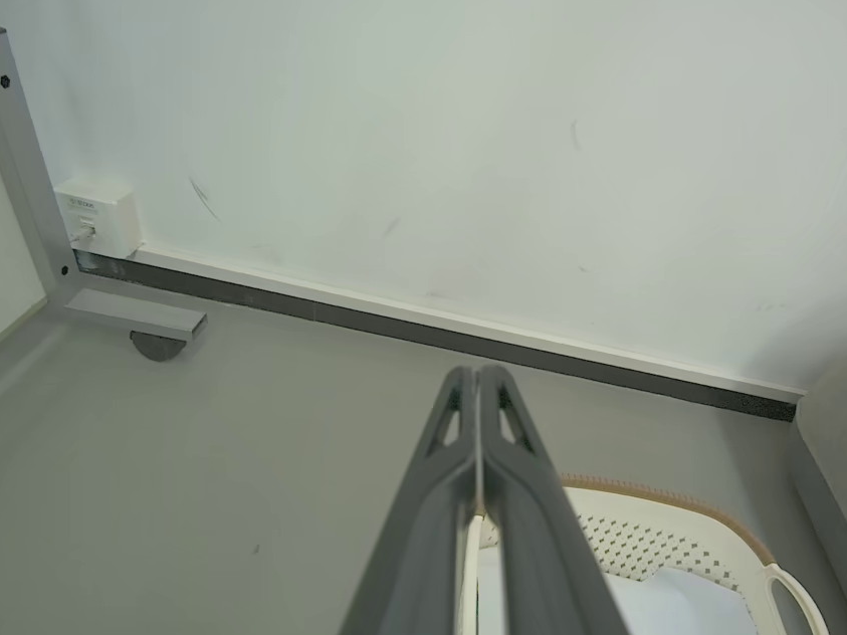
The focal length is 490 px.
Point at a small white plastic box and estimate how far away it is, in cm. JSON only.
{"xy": [98, 216], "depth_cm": 66.1}
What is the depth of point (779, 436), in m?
0.821
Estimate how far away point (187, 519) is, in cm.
52.0
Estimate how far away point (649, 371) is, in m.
0.801
